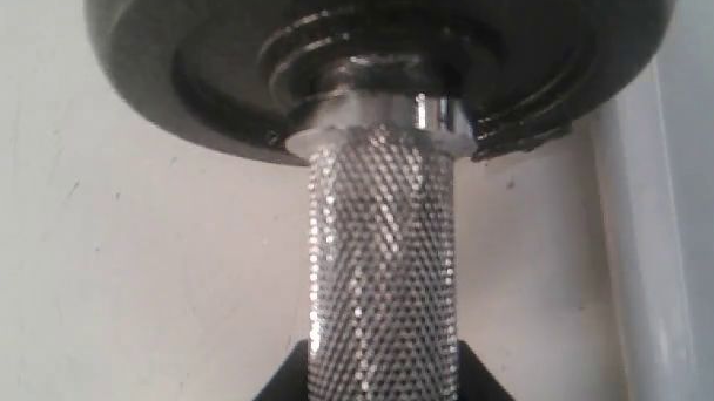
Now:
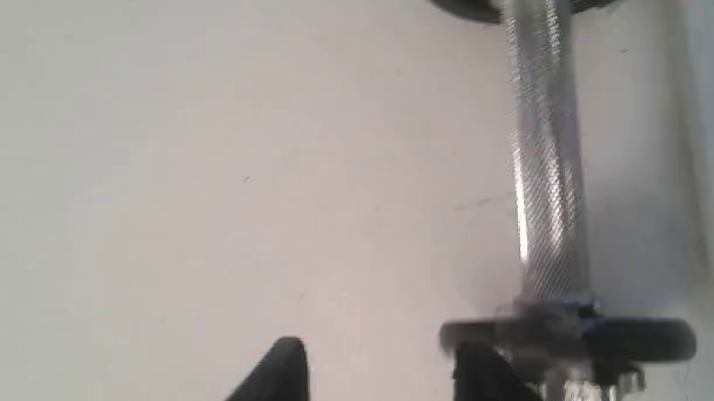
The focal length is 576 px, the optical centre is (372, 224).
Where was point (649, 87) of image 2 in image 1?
[565, 307]
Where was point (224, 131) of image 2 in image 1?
out of view
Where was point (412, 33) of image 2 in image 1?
[187, 184]
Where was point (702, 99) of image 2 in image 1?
[652, 338]
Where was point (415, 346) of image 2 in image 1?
out of view
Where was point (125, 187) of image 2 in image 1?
out of view
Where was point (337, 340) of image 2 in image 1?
out of view
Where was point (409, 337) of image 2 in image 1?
out of view
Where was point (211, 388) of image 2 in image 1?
out of view
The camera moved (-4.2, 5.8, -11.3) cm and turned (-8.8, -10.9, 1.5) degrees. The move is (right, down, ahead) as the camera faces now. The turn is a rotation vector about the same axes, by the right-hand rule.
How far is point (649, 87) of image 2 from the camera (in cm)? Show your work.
In image 1: (565, 307)
Lens distortion: small
Without the rotation = (565, 307) rotated by (8.8, 10.9, -1.5) degrees = (695, 214)
Parallax in y = 214 - 87 = 127 px
Pixels from centre = 214 - 224 = -10 px
Depth = (focal length * move down - pixels from centre * move ahead) / parallax = (576 * 5.8 - (-10) * (-11.3)) / 127 = (3340.8 - 113) / 127 = 3227.8 / 127 = 25.4 cm
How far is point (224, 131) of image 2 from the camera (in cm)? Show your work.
In image 1: out of view, so can't triangulate
Depth: about 31.6 cm
